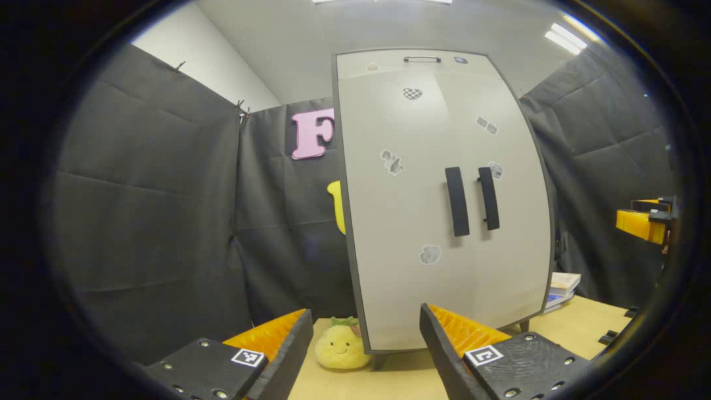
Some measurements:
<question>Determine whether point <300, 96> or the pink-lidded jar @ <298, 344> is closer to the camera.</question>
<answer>I can't answer that: there isn't a pink-lidded jar in the photo.</answer>
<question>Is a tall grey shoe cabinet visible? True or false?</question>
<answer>true</answer>
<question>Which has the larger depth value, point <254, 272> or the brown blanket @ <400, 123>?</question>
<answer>There isn't a brown blanket in this view.</answer>
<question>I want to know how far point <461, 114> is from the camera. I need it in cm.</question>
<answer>47.6 centimetres, roughly.</answer>
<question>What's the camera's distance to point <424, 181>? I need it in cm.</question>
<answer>It's roughly 47.2 centimetres from the lens.</answer>
